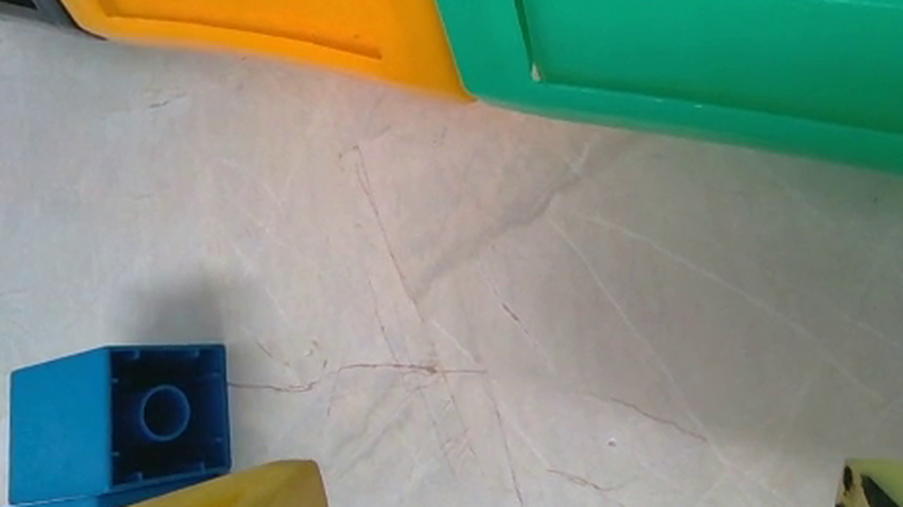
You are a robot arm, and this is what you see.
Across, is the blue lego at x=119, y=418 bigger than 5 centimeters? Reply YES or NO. NO.
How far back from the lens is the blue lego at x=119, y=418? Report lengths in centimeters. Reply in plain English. Looking through the camera, the blue lego at x=119, y=418 is about 17.1 centimeters away.
